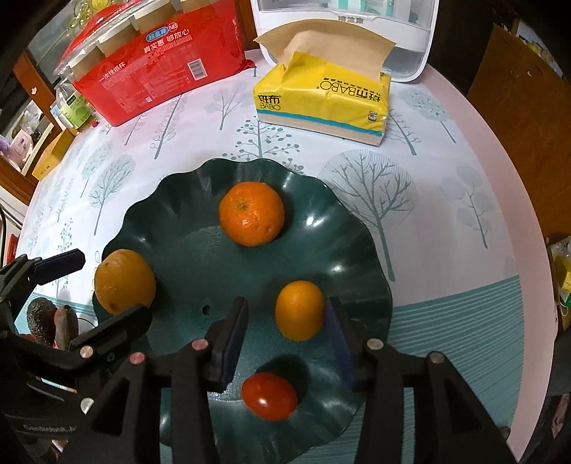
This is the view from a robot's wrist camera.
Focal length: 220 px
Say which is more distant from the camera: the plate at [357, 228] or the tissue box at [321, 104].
tissue box
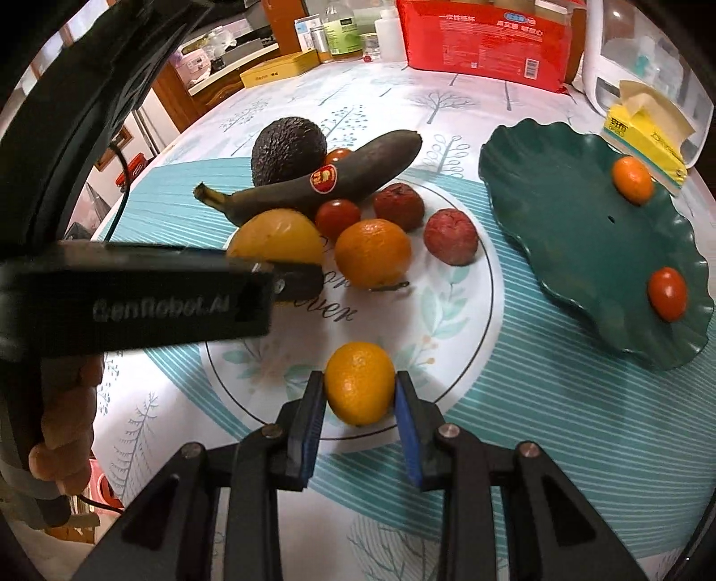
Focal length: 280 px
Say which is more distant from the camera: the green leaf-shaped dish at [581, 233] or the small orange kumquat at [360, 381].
green leaf-shaped dish
